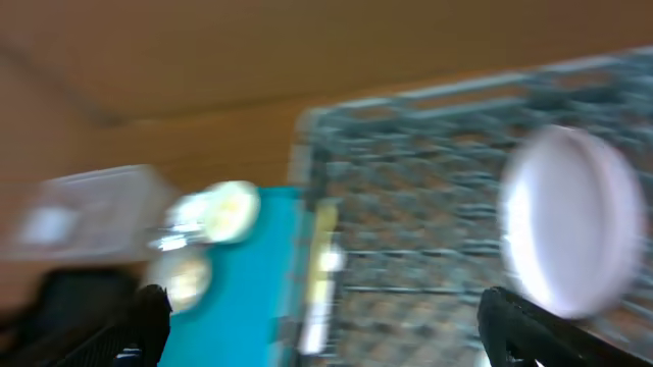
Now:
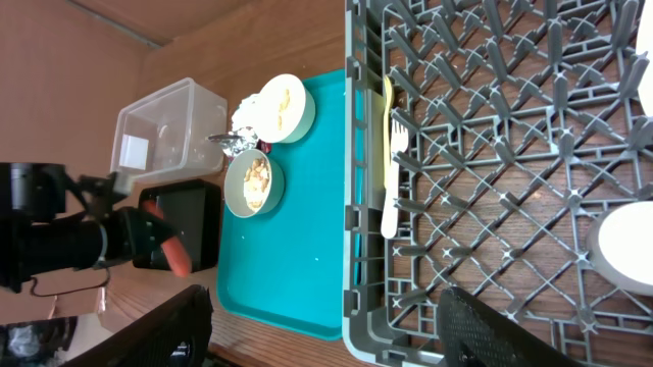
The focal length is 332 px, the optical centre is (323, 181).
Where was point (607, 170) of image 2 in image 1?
hidden
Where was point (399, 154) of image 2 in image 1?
[335, 274]
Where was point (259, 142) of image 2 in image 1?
[198, 240]
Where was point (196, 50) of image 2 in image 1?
[151, 138]
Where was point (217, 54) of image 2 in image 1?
[173, 147]
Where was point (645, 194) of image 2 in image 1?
hidden
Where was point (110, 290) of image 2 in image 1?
out of view
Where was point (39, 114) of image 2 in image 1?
out of view
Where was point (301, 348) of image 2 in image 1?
out of view
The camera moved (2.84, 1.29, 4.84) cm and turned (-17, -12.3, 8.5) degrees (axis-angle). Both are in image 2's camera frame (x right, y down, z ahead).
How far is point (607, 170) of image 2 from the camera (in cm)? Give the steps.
In image 1: hidden, so can't triangulate
Estimated depth ≈ 31.6 cm
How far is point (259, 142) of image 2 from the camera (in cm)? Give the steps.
In image 1: (198, 240)
Lens distortion: small
Corrected for the turn = (198, 240) rotated by (17, 12.3, -8.5) degrees = (278, 152)
Disparity in x = 278 − 259 = 19 px
Pixels from centre = 278 − 323 = -45 px
Depth = (focal length × move right − pixels from centre × move ahead) ÷ disparity = (332 × 2.84 − (-45) × 4.84) ÷ 19 = (942.88 − (-217.8)) ÷ 19 = 1160.68 ÷ 19 = 61.1 cm
